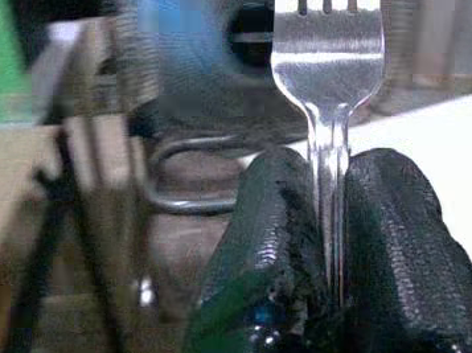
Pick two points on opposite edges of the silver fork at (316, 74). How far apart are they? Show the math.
Real size ≈ 2.2 cm
Edges: (273, 72), (381, 78)
Apparent size = sqrt((381 - 273)^2 + (78 - 72)^2) = 108 px
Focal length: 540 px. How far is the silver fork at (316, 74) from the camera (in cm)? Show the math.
Distance from the camera = focal length * real size / apparent size = 540 * 2.2 / 108 = 11.0 cm
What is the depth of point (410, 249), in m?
0.066
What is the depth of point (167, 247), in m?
0.735
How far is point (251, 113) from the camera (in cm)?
85.0
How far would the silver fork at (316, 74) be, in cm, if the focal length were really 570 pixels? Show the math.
Distance from the camera = focal length * real size / apparent size = 570 * 2.2 / 108 = 11.6 cm
